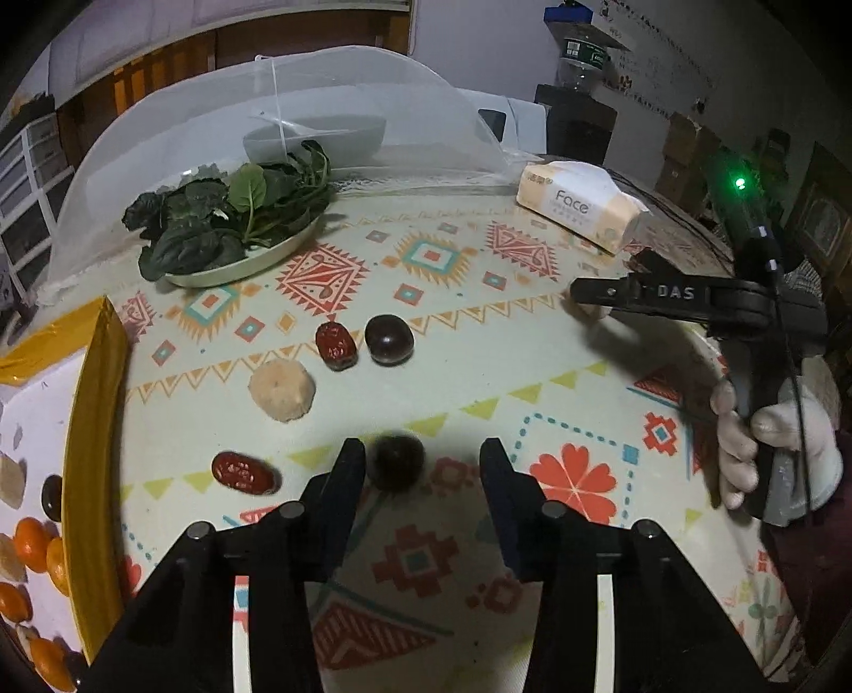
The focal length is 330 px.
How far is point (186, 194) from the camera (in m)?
0.19
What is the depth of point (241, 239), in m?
0.23
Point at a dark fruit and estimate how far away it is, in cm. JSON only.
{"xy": [388, 338], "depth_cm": 17.4}
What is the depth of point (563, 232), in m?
0.33
